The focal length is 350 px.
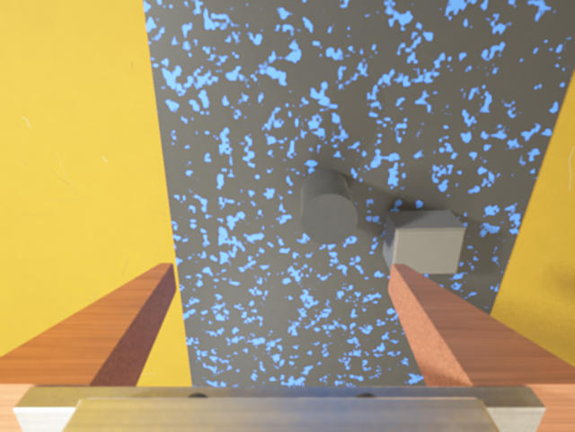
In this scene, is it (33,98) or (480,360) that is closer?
(480,360)

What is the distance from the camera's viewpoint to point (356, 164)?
0.199m

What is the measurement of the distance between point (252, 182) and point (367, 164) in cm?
6.8

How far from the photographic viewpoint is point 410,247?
7.55 inches

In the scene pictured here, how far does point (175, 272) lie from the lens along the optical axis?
237 millimetres

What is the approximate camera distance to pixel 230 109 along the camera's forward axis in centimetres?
18.9

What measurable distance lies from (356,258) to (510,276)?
103 millimetres

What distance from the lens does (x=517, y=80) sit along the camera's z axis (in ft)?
0.584

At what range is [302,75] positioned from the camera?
181 millimetres

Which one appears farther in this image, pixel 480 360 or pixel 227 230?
pixel 227 230

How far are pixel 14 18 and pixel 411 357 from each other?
1.050ft

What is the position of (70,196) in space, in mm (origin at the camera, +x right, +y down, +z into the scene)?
(-135, -12, 216)

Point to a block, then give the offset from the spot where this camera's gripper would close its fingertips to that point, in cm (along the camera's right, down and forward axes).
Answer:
(423, 240), offset (7.6, -1.0, 5.5)

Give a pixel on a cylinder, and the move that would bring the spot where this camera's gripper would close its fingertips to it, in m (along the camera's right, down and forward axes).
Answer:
(327, 207), offset (0.021, -0.027, 0.032)

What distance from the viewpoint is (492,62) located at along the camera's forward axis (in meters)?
0.175

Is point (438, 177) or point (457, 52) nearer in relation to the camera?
point (457, 52)

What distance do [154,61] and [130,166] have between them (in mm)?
62

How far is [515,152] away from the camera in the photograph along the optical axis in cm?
19.3

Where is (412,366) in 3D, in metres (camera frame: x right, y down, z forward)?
(0.095, 0.114, 0.263)
